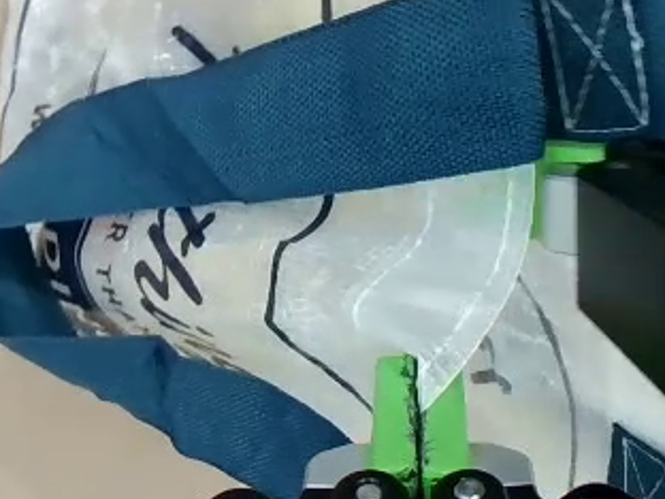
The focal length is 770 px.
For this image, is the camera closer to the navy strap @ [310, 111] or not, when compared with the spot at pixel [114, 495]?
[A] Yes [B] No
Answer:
A
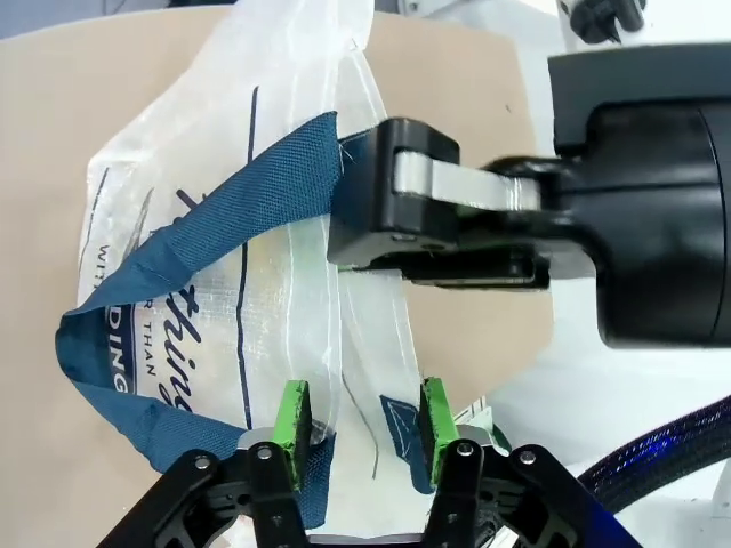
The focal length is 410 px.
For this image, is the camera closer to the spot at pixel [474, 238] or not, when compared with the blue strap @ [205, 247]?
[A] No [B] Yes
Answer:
B
